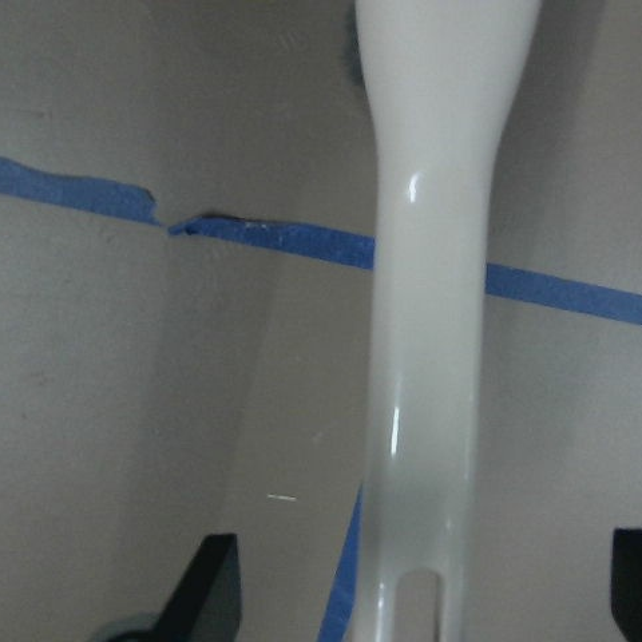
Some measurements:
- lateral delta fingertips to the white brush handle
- 0.3 centimetres to the right.
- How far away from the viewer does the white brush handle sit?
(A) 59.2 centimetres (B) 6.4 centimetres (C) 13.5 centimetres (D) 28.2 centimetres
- C
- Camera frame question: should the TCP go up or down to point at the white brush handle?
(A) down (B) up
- B
